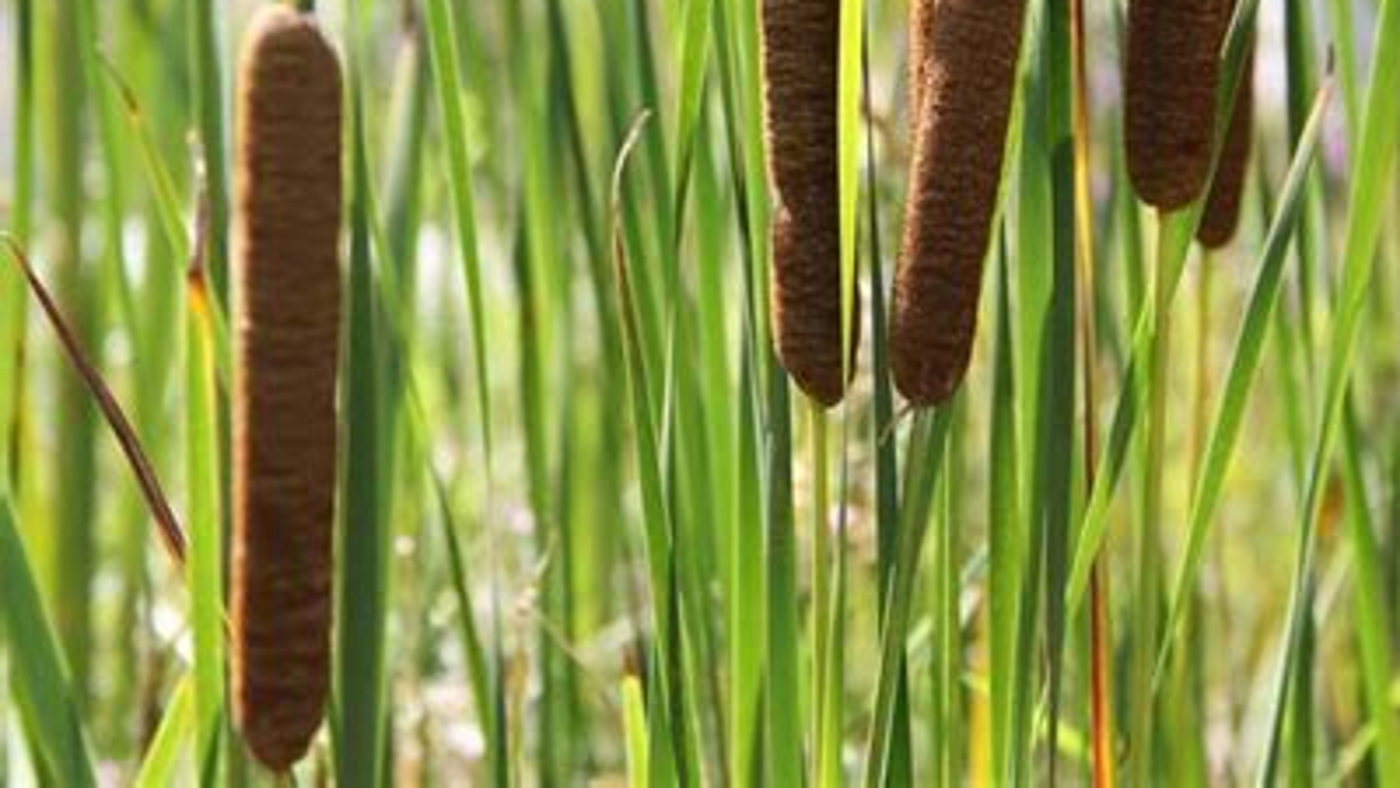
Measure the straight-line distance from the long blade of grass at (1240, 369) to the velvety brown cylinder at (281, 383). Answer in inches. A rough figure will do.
roughly 12 inches
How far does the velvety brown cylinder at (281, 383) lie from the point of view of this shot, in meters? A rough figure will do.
The velvety brown cylinder at (281, 383) sits about 0.93 meters away.
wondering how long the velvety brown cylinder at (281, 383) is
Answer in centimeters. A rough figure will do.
Around 16 centimeters, longest side.
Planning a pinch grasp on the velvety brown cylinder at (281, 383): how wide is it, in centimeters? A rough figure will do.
It's about 2 centimeters across.
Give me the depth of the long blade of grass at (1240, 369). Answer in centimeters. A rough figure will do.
115 centimeters, roughly.
